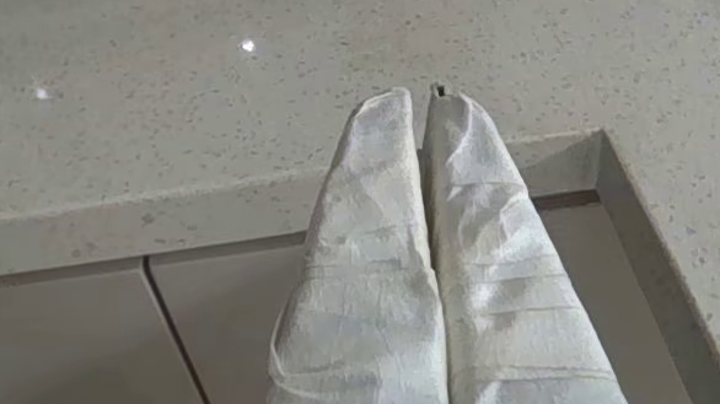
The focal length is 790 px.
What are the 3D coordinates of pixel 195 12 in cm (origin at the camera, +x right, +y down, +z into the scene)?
(-9.2, -10.6, 43.6)

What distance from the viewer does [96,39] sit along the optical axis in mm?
426

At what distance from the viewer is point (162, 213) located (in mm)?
338

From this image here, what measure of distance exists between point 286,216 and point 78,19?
7.70 inches

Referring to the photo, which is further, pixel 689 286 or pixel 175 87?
pixel 175 87

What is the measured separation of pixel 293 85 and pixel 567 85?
0.131m

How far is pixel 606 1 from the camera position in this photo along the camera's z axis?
413mm

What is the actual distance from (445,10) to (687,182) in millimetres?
159

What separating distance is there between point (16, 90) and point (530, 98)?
0.260 metres

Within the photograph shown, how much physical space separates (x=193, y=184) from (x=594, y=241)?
178 millimetres

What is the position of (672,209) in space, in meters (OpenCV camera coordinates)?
(0.124, 0.003, 0.319)

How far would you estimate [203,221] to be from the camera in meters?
0.343

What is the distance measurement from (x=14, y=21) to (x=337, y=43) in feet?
0.632

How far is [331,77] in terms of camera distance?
0.389 m

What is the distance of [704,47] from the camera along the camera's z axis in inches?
15.04

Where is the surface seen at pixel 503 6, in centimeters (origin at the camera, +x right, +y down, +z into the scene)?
(7.6, -10.4, 41.8)

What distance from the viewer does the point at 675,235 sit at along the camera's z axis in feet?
1.020

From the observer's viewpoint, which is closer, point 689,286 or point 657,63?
point 689,286

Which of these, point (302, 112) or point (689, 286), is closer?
point (689, 286)

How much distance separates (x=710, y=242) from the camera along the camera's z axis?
0.308 meters

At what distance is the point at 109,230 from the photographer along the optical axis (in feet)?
1.131
